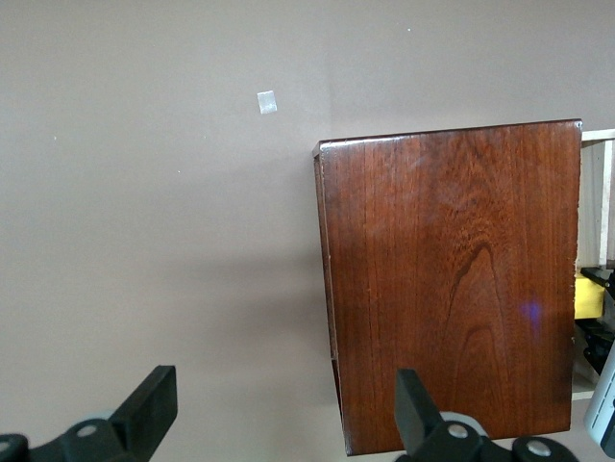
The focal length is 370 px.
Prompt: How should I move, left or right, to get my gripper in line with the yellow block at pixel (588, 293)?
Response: right

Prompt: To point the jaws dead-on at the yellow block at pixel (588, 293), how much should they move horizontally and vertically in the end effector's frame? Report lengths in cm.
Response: 33.0 cm to the right and 2.7 cm down

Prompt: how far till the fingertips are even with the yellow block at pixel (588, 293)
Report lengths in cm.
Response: 26.0 cm

